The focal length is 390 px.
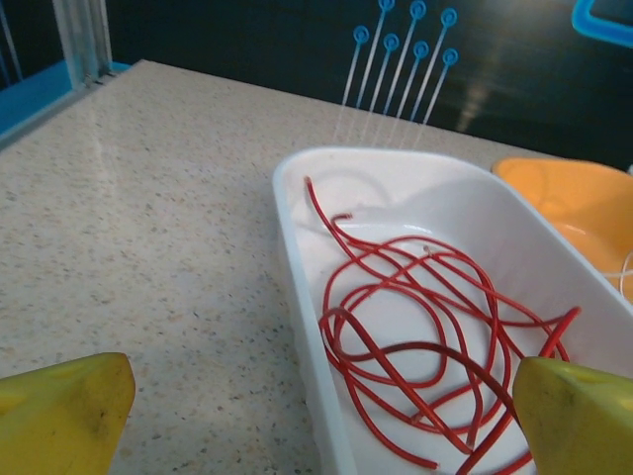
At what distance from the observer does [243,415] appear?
17.7cm

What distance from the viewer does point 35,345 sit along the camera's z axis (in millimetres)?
181

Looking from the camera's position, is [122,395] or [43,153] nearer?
[122,395]

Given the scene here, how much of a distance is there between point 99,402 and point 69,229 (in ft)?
0.643

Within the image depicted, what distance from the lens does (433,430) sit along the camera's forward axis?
0.184 metres

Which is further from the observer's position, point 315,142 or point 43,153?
point 315,142

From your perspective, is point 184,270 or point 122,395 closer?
point 122,395

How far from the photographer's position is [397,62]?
0.465 meters

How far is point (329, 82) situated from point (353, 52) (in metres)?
0.045

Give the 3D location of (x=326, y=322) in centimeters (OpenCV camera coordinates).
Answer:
(0.6, 4.8, 21.8)

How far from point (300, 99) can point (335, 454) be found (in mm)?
440

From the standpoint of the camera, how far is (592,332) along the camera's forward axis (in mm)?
196

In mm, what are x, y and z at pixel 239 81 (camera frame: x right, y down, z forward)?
(-98, -198, 490)

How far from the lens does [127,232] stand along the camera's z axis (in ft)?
0.817

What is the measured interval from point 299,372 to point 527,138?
47.3 centimetres

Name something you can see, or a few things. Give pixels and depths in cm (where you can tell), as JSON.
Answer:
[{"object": "red cable", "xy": [416, 345]}, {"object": "white tray", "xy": [300, 296], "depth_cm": 15.2}]

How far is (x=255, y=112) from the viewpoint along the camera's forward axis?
428 mm

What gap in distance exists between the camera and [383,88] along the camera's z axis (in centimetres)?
48.4
